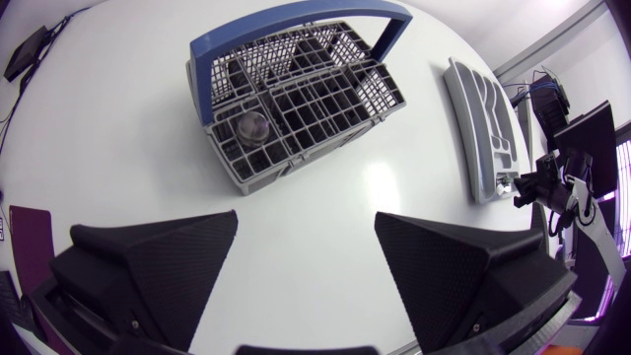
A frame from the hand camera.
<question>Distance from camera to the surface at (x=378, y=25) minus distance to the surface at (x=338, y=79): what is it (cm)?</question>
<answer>22.6 centimeters</answer>
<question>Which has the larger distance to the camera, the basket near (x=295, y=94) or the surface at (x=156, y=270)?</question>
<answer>the basket near (x=295, y=94)</answer>
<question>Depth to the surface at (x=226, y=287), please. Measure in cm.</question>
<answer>25.3 centimeters</answer>
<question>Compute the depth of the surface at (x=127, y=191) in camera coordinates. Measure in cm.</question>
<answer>24.8 centimeters</answer>
